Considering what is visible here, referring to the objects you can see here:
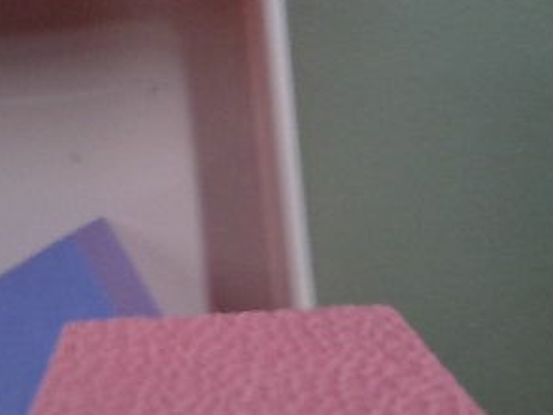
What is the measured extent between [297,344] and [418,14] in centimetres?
24.1

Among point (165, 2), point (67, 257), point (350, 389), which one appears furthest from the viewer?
point (165, 2)

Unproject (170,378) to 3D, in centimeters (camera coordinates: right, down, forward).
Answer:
(-1.2, 2.0, 10.2)

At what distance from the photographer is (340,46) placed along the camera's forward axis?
0.33m

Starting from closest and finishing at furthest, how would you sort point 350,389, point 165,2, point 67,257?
point 350,389, point 67,257, point 165,2

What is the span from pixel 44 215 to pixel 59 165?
0.02m

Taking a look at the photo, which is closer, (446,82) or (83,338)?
(83,338)

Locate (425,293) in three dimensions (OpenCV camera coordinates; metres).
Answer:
(0.055, 0.032, 0.337)

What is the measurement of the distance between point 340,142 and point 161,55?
0.247 ft

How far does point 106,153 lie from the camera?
1.078 feet

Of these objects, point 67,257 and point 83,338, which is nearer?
point 83,338

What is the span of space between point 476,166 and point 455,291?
47 mm

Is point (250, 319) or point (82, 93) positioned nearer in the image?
point (250, 319)

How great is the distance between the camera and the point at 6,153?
1.076ft

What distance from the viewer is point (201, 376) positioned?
0.10 m

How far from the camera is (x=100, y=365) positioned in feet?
0.34

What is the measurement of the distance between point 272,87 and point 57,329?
0.11m

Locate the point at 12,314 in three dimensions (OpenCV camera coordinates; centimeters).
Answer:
(-8.3, 3.4, 27.1)

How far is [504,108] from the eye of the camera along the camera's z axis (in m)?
0.33

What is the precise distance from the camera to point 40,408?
95 millimetres

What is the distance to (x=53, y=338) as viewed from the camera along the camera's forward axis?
0.892 feet

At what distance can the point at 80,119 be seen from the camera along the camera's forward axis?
0.33 meters
